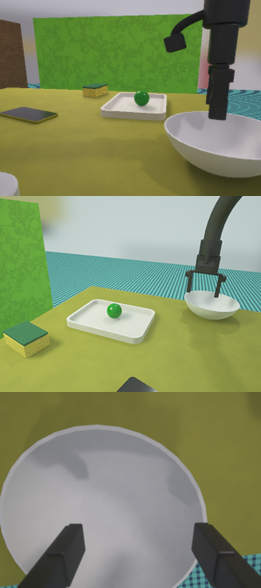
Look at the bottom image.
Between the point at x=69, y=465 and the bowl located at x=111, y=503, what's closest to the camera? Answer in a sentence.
Of the point at x=69, y=465 and the bowl located at x=111, y=503, the one in front from the camera's view is the point at x=69, y=465.
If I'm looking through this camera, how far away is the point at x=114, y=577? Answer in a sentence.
Relative to the camera, the point at x=114, y=577 sits at a depth of 18.3cm.
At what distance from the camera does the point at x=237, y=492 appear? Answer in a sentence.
The range from the camera to the point at x=237, y=492 is 17.9cm.
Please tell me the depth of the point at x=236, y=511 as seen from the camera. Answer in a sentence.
From the viewpoint of this photo, the point at x=236, y=511 is 18.6cm away.
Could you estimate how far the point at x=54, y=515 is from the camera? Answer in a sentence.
The depth of the point at x=54, y=515 is 17.6cm.
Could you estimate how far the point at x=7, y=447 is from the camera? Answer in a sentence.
In camera coordinates, the point at x=7, y=447 has a depth of 17.2cm.
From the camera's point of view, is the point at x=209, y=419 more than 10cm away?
yes
